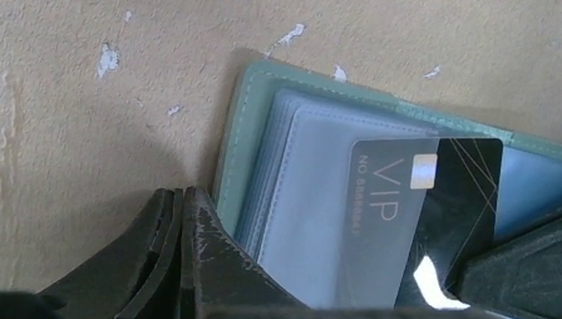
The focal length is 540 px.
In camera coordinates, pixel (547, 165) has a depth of 8.0 inches.
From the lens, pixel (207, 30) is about 5.7 inches away.
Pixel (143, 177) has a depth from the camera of 5.8 inches.
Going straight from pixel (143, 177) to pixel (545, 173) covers 5.5 inches.
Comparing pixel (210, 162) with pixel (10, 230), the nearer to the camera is pixel (10, 230).
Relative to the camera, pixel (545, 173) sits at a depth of 8.0 inches.
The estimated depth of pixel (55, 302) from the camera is 2.7 inches.
